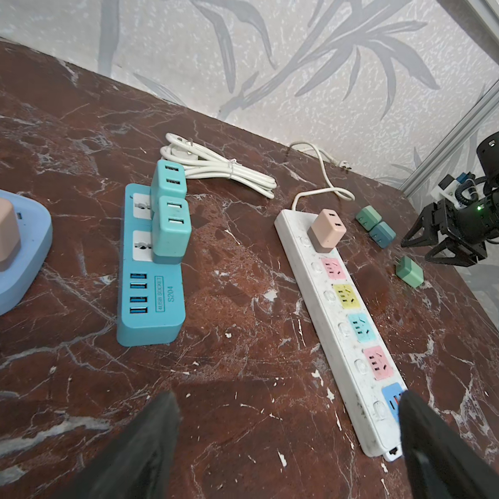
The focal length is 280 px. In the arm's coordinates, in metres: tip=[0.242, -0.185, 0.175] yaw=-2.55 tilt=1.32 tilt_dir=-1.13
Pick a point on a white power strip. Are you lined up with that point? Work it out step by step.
White power strip: pixel (344, 311)
Where the gripper would land if lowered straight down: (162, 491)
Offset right in the image: about 0.161 m
Offset up in the image: about 0.171 m
Image right, in the arm's axes = (cos(yaw), sin(yaw)) = (cos(-2.55), sin(-2.55)) = (-0.830, -0.558)
Image up, in the arm's axes = (-sin(yaw), cos(yaw)) = (0.558, -0.830)
Move = offset right * image right + offset up * image up = 0.161 * (-0.830, -0.558) + 0.171 * (0.558, -0.830) = (-0.038, -0.232) m
Target = tip + move = (0.242, -0.185) + (-0.038, -0.232) = (0.204, -0.417) m
Distance to move = sqrt((-0.038)^2 + (-0.232)^2) = 0.235 m
Lined up (within 0.02 m)? 0.235 >= 0.02, so no
